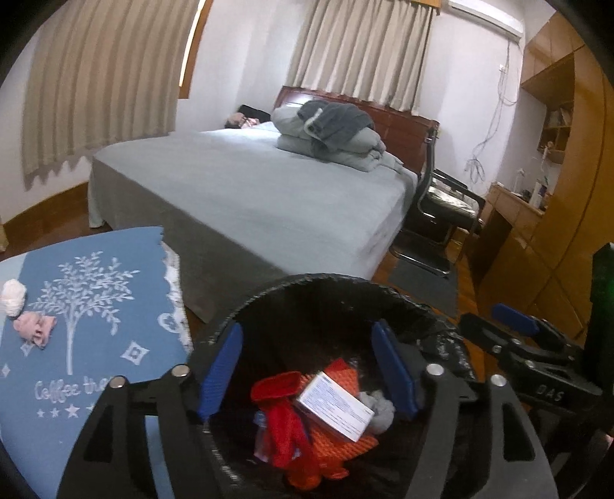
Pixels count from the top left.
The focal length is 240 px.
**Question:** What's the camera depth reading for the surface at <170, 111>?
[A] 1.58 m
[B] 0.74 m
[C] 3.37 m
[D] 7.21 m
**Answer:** A

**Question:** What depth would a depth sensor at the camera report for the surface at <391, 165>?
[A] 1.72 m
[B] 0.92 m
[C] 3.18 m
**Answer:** A

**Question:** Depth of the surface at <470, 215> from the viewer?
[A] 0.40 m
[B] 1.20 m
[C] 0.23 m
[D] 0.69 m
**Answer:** B

